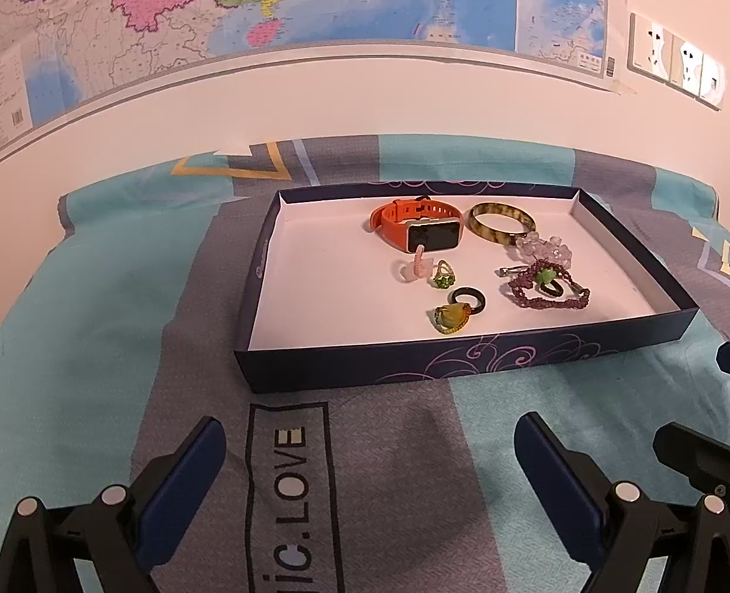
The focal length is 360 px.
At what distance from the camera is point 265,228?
248 mm

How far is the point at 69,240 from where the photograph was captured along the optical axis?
33.6 centimetres

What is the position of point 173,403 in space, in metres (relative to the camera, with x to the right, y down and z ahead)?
(-0.104, 0.056, 0.168)

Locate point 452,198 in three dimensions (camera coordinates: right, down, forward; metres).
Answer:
(0.079, -0.090, 0.312)

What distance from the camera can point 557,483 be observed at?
7.5 centimetres

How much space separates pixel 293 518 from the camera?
12.5 cm

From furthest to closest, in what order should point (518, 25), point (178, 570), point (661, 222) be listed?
1. point (661, 222)
2. point (518, 25)
3. point (178, 570)

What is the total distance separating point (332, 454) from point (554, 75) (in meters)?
0.46

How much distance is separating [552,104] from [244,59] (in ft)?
1.20

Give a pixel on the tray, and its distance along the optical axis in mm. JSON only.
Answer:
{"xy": [459, 360], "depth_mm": 170}

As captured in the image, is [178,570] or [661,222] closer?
[178,570]

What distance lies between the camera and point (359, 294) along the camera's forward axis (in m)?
0.23

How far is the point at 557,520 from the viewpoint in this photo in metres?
0.07

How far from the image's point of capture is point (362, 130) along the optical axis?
37.9 centimetres

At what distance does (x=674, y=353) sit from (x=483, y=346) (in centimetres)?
16.4

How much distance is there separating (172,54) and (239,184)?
18.6 centimetres

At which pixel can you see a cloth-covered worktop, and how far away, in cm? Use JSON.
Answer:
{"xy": [73, 301], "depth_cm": 23.9}

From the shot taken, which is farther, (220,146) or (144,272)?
(220,146)

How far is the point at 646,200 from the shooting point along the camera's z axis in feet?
1.34
